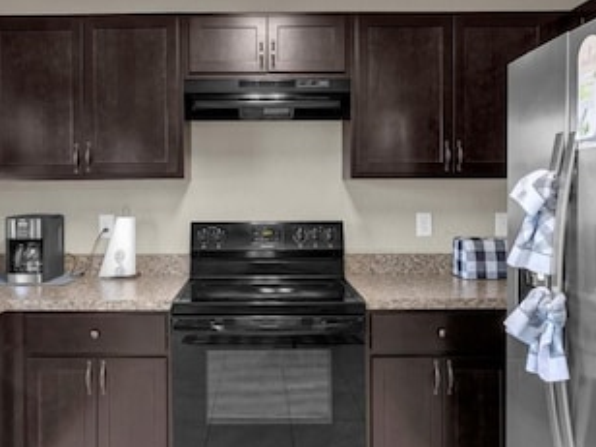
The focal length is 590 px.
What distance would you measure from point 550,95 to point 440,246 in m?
1.61

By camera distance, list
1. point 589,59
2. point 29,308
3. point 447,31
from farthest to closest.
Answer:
point 447,31 > point 29,308 > point 589,59

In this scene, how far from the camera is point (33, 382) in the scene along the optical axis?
2390 mm

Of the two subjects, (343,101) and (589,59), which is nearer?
(589,59)

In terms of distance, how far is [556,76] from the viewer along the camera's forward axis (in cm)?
161

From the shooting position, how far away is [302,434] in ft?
7.95

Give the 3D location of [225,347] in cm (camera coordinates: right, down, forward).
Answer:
(-30, 49, 238)

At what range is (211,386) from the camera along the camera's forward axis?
94.0 inches

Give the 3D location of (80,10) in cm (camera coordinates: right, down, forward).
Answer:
(-115, -112, 299)

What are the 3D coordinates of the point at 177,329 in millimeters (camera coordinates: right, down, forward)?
(-490, 422, 2377)

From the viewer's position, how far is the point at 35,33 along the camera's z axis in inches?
107

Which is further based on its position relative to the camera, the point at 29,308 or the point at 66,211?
the point at 66,211

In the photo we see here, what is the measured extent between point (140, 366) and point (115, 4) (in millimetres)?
1852

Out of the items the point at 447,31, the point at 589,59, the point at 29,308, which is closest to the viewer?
the point at 589,59

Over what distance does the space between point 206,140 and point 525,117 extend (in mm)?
1720

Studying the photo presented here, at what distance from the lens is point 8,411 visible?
7.74 ft

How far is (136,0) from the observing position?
9.82 ft

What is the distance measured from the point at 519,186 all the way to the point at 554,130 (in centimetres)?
18

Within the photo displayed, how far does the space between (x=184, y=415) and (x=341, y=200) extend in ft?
4.37

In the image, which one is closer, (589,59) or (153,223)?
(589,59)

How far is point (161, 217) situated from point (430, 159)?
1.39 meters

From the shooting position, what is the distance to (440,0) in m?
3.11

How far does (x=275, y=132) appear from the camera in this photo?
3.08 metres
